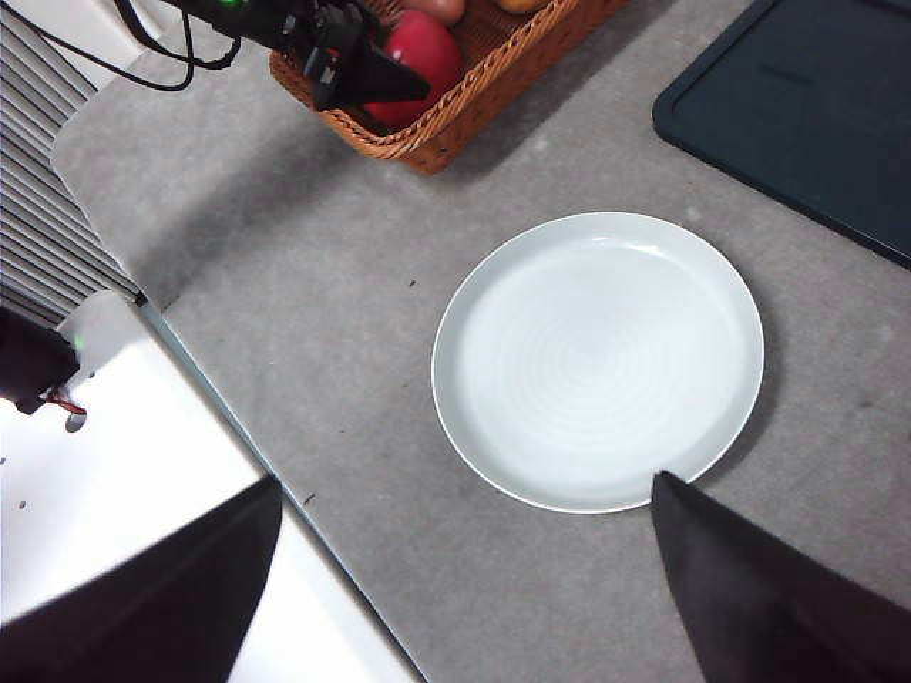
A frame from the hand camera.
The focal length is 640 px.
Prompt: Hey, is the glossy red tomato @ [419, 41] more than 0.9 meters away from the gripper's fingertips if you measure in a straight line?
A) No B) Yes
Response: A) No

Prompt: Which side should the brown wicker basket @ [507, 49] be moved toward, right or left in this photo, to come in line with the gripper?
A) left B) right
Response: A) left

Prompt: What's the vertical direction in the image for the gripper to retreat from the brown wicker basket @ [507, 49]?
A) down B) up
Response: A) down

